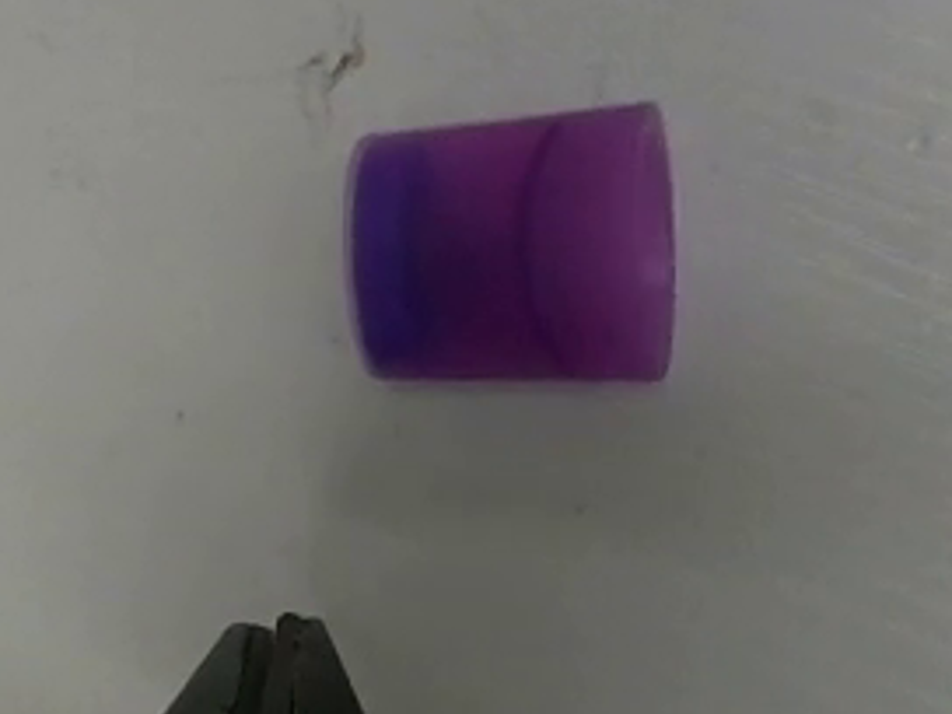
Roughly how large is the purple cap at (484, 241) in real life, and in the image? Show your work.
Physical size ≈ 3.2 cm
Opposite edges: (348, 241), (673, 241)
Size in pixels = 673 - 348 = 325 px
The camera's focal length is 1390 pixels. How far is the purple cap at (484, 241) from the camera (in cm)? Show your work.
Depth = focal length · physical size / size in pixels = 1390 · 3.2 / 325 = 13.7 cm
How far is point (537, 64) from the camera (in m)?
0.143
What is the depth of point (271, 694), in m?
0.119
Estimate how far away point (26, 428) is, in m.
0.179
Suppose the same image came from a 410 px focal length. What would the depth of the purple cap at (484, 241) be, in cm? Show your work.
Depth = focal length · physical size / size in pixels = 410 · 3.2 / 325 = 4.0 cm
